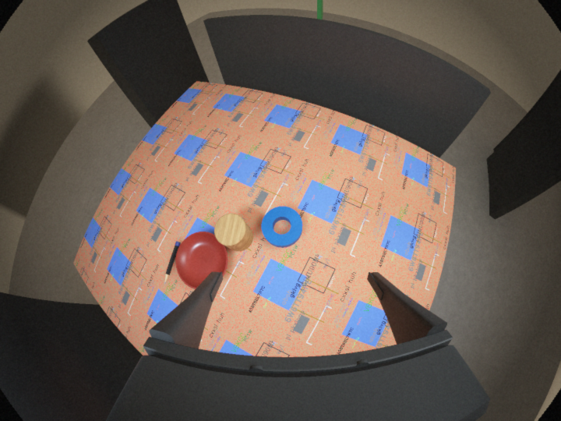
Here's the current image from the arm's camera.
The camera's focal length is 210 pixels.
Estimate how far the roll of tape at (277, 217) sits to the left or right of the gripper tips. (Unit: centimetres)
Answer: left: 1.7
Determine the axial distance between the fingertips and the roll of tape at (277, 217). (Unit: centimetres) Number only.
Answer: 24.0
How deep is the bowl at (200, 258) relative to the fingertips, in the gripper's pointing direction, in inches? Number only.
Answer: 8.6
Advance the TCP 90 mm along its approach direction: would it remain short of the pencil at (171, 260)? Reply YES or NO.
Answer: YES
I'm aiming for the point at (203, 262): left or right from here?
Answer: left
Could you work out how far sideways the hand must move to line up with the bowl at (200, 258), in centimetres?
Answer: left: 16.2
